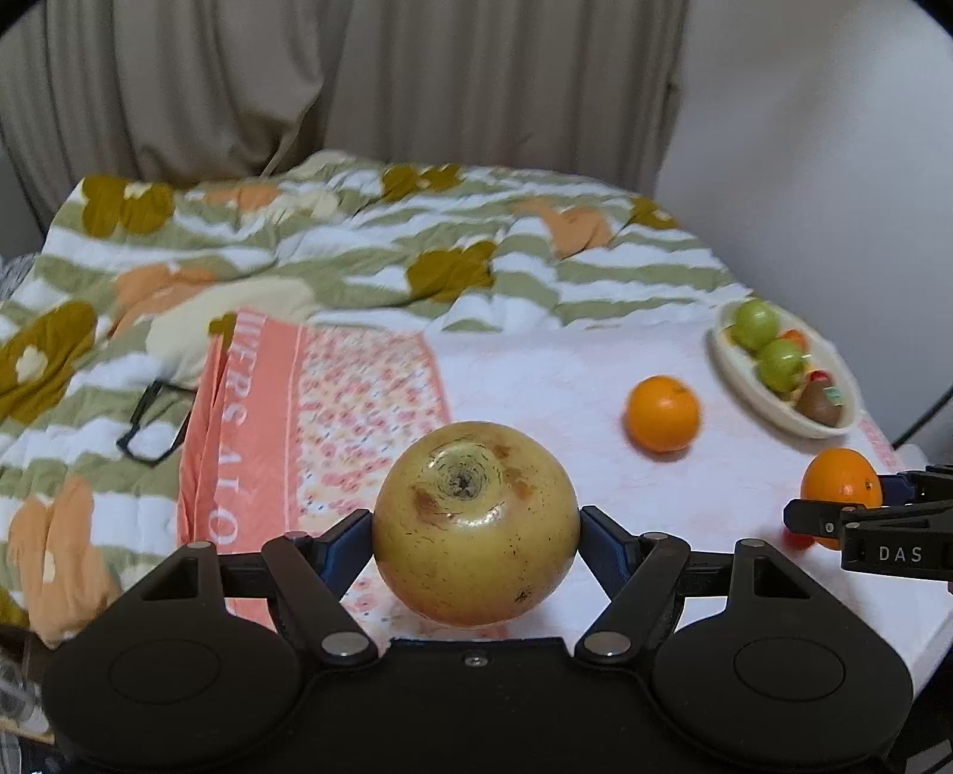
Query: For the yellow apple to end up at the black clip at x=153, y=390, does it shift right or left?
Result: left
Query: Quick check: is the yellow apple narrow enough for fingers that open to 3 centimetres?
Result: no
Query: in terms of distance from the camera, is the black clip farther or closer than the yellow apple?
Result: farther
